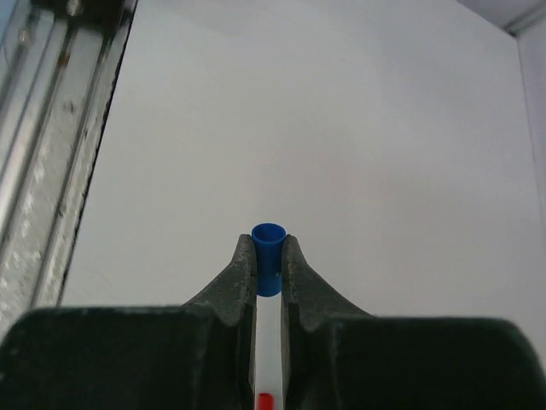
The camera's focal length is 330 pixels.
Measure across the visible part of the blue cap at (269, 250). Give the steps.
Physical size: about 3.3 cm
Edges: (269, 223), (269, 296)
Size in pixels = 296 - 223 = 73 px
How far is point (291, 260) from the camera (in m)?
0.11
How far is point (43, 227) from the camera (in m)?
0.27
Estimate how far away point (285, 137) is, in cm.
38.8
